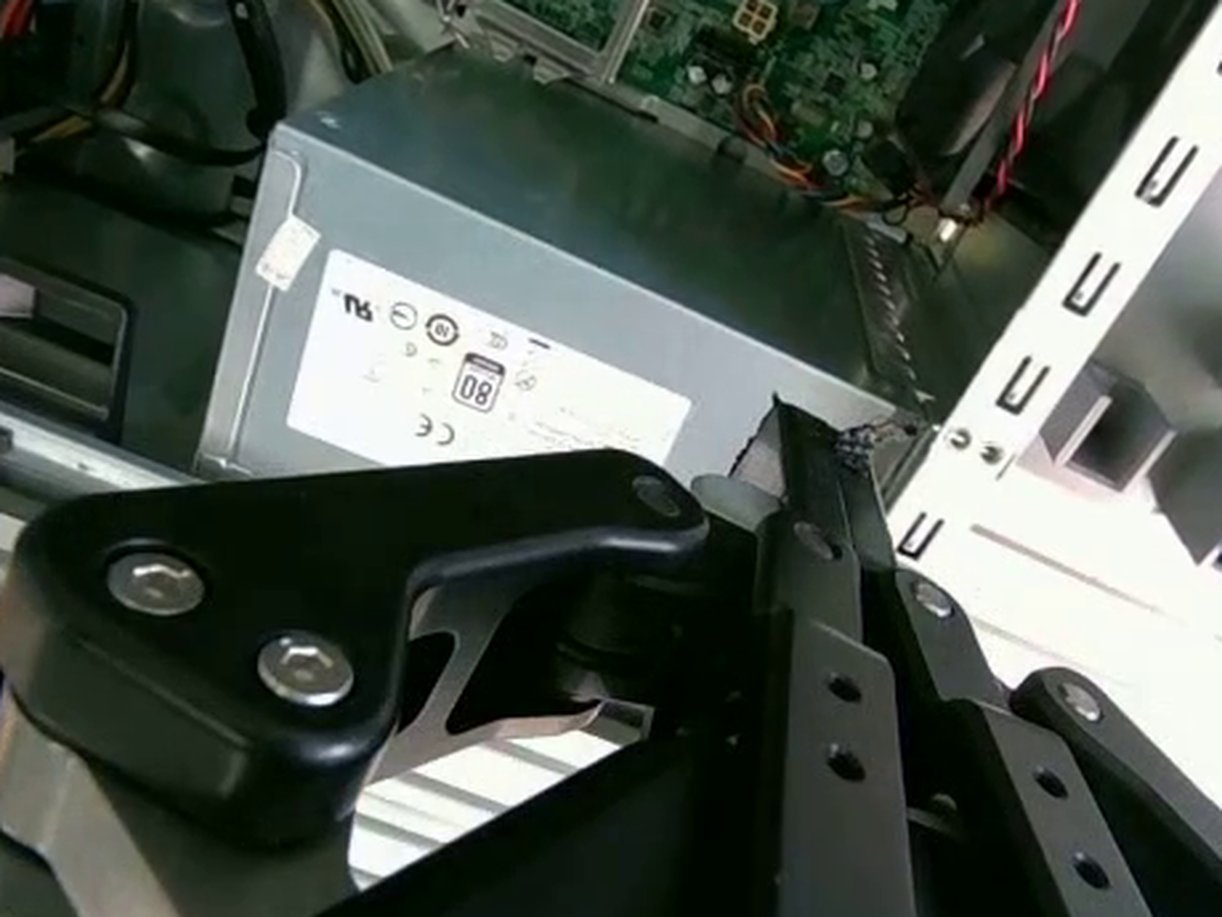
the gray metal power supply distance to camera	20.5 cm
